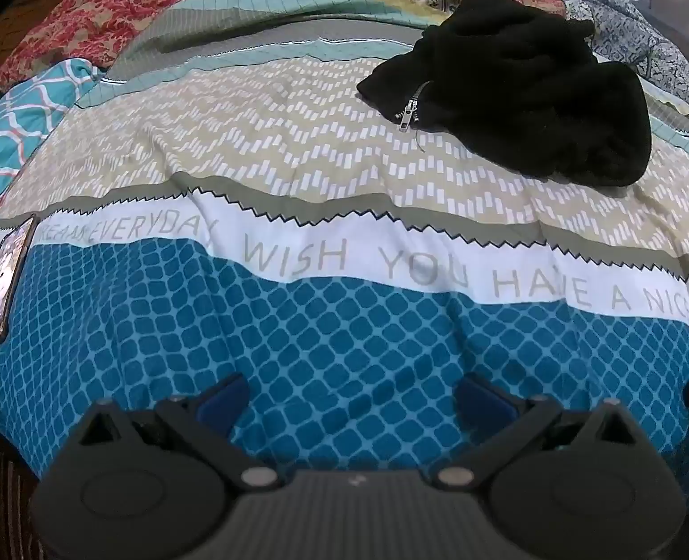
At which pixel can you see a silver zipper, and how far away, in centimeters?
[409,111], 23.6 centimeters

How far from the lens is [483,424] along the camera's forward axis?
0.10 m

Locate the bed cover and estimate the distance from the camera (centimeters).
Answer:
(304, 260), 16.9 centimeters

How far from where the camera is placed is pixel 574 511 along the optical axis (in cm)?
3.7

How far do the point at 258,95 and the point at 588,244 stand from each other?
11.91 inches

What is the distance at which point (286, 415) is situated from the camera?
0.12 m

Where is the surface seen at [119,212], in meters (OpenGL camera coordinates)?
(-0.167, 0.052, -0.200)

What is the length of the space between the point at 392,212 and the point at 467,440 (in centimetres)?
12.7

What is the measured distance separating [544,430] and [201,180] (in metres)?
0.23

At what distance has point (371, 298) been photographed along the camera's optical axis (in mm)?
153

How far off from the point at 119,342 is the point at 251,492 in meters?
0.13

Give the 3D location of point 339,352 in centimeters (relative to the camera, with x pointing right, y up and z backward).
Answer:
(-0.2, -3.1, -13.8)

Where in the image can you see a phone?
(7,278)

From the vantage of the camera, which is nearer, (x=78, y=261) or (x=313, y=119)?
(x=78, y=261)

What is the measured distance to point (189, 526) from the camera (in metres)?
0.04

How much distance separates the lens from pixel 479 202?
19.1 cm

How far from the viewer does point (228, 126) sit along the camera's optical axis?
242 millimetres

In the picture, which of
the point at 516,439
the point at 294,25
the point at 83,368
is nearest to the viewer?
the point at 516,439

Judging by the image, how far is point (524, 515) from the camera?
0.04m

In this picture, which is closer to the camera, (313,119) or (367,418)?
(367,418)
